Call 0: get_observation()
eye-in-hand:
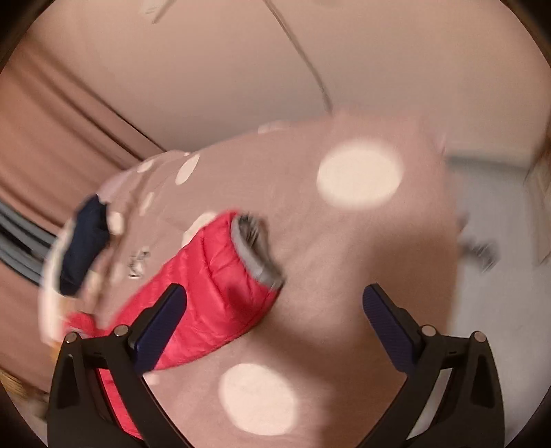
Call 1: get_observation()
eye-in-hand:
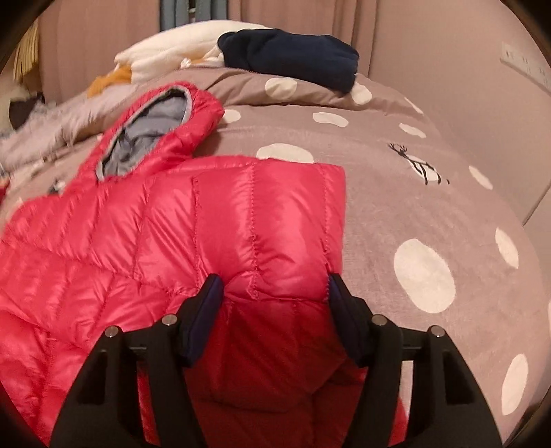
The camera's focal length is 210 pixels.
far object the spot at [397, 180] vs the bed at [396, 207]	The spot at [397, 180].
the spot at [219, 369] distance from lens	82 mm.
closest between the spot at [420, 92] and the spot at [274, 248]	The spot at [274, 248].
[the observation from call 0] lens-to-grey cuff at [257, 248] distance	166 mm.
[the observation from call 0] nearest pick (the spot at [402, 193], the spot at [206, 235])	The spot at [402, 193].
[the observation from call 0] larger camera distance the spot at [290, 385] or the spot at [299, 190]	The spot at [299, 190].
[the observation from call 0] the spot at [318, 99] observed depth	604 mm.
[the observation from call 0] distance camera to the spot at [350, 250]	145 mm.
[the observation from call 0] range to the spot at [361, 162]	175 mm.
